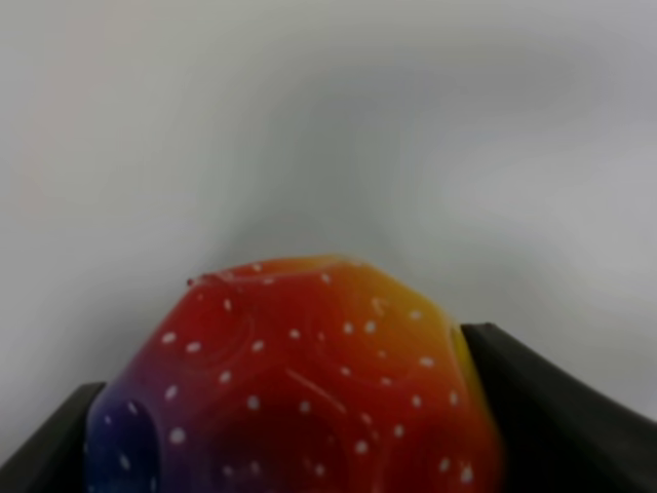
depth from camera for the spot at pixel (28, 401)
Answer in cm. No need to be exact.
Maybe 16 cm.
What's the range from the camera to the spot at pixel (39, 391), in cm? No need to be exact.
That's 16 cm.
